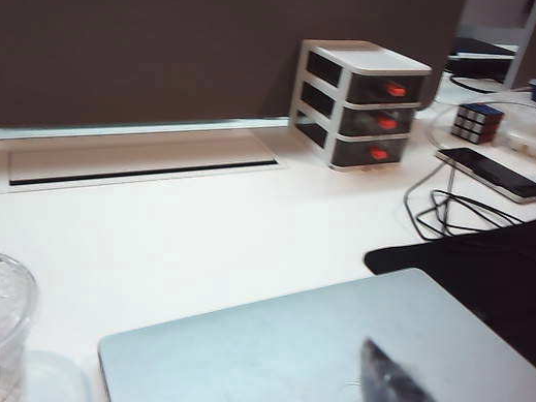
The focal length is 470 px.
<question>Is the laptop at 278,357 inside 5in of the manipulator's finger tips?</question>
<answer>No.</answer>
